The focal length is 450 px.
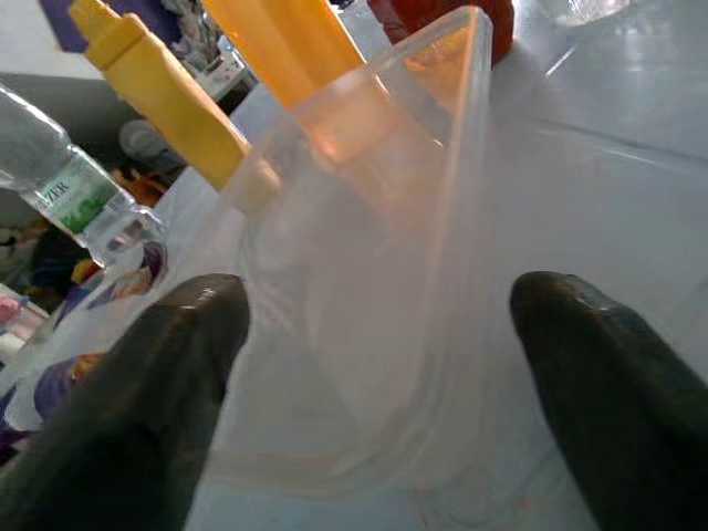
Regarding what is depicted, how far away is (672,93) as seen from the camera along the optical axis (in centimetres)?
14.5

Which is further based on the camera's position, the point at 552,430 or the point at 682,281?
the point at 682,281

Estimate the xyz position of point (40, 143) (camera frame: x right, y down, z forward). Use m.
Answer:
(-0.245, -0.092, 0.349)

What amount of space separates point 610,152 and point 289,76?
6.41 inches

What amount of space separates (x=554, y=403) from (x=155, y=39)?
11.60 inches

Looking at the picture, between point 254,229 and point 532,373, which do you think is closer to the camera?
point 532,373

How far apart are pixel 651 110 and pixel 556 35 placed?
0.086m

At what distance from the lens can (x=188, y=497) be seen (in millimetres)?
70

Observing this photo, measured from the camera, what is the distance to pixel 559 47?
205 mm

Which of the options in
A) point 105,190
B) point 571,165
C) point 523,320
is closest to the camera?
point 523,320

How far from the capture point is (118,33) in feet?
0.865

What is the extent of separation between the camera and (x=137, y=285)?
0.811ft

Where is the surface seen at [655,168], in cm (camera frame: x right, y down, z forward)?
(8.7, -2.7, 12.9)

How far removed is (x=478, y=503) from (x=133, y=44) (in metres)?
0.296

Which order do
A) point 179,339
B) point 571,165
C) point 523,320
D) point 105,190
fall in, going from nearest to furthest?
point 179,339 < point 523,320 < point 571,165 < point 105,190

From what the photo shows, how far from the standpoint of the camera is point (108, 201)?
37.5 cm

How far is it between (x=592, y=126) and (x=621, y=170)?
0.096ft

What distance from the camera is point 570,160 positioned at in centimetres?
15.1

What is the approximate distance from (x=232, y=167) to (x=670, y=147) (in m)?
0.237

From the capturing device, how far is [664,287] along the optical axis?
0.103 meters

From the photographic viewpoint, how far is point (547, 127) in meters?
0.171

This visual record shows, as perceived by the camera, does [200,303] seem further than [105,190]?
No

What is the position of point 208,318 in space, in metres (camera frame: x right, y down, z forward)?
(-0.025, 0.010, 0.076)
